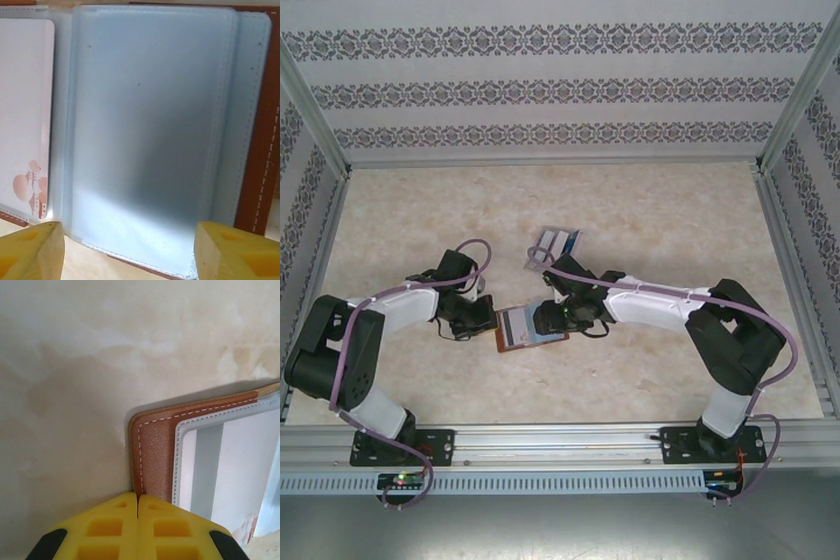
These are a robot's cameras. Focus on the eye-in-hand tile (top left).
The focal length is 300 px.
which direction should the robot hand go, and how much, to face the cloudy blue-grey plastic sleeve @ x=150, y=129 straight on
[inches] Answer in JSON. Use signs: + is right and down.
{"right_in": 0.3, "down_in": -1.0}
Tell me the distance between the camera and the cloudy blue-grey plastic sleeve @ x=150, y=129. [inches] Answer in JSON.
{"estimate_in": 4.2}
